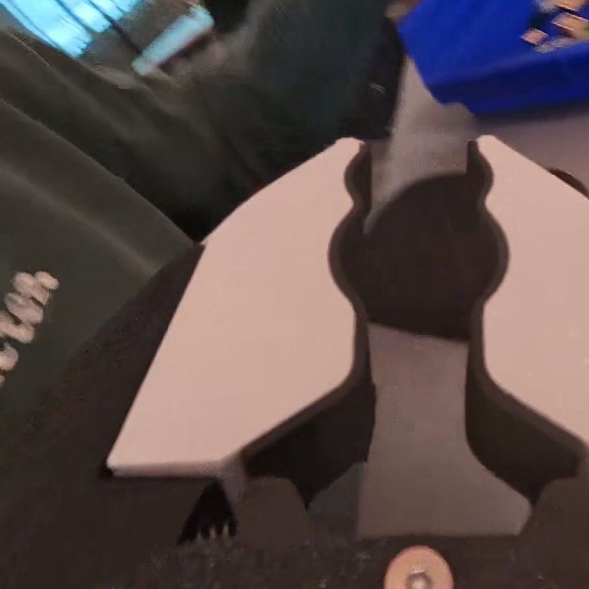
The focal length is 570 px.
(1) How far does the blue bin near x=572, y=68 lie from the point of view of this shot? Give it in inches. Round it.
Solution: I'd estimate 14 inches.
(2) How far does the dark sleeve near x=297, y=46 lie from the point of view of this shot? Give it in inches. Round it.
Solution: I'd estimate 14 inches.
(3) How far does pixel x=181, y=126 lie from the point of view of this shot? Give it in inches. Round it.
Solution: I'd estimate 17 inches.
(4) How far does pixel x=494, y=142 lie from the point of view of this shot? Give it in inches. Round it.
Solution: I'd estimate 4 inches.
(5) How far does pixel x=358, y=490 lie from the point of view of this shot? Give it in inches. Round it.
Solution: I'd estimate 13 inches.
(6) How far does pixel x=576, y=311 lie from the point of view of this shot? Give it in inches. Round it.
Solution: I'd estimate 3 inches.
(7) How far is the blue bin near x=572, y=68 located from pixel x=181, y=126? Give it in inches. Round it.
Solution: Around 11 inches, point to point.
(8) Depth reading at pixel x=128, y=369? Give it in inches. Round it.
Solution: It's 3 inches away.
